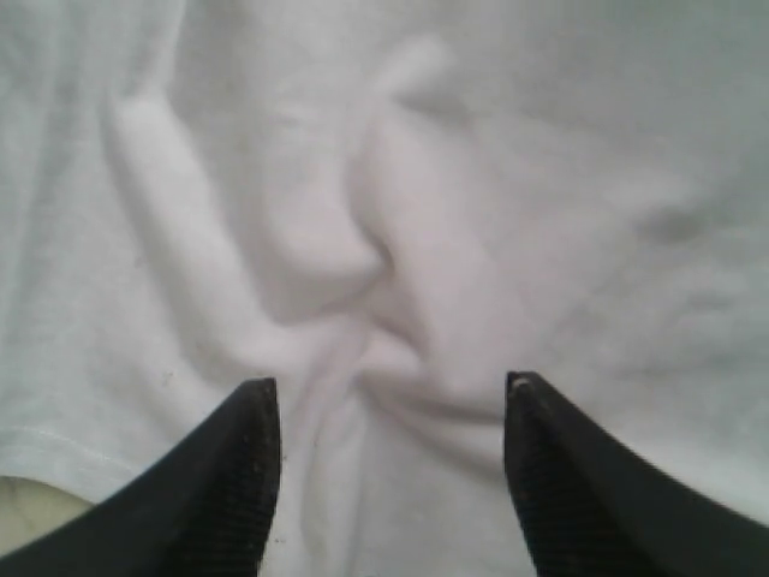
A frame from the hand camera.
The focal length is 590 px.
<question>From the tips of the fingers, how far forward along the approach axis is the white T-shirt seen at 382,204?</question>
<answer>about 0.056 metres</answer>
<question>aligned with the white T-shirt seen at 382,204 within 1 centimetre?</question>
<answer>no</answer>
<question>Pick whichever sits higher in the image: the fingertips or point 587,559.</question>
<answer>the fingertips</answer>
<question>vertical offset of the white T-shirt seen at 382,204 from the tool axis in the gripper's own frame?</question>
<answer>0.030 metres up</answer>
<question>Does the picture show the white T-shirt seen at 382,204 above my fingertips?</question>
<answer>yes</answer>
